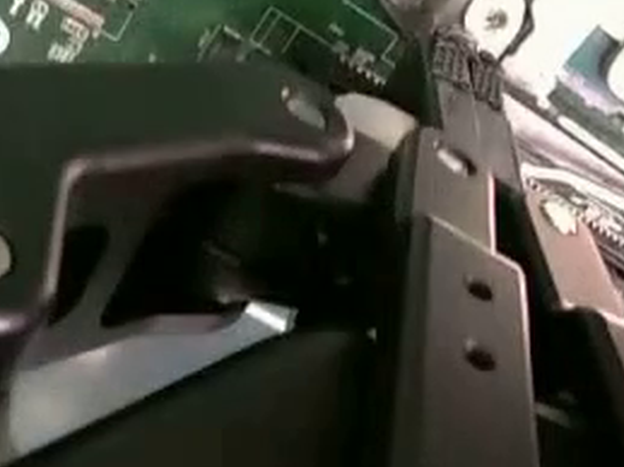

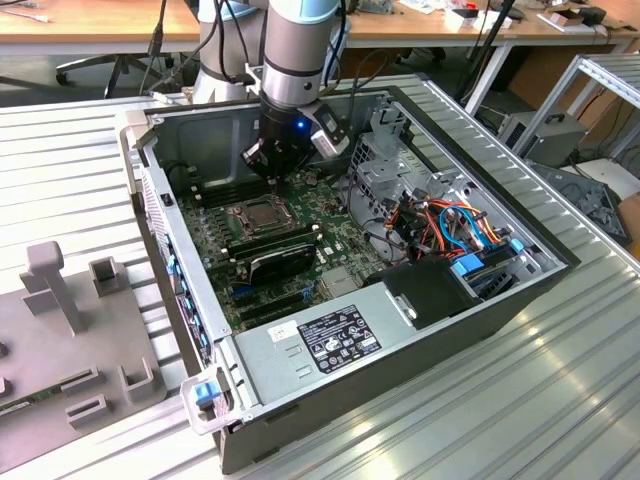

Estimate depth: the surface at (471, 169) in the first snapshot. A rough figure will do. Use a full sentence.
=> Relative to the camera, the surface at (471, 169) in the first snapshot sits at a depth of 131mm.
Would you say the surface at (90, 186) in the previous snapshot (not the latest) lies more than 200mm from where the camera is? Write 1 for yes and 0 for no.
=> 0
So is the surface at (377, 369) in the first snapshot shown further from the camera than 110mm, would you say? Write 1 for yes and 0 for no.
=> 0
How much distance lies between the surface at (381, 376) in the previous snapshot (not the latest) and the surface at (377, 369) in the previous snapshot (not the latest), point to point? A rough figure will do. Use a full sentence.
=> In the real scene, the surface at (381, 376) in the previous snapshot (not the latest) and the surface at (377, 369) in the previous snapshot (not the latest) are separated by 3mm, point to point.
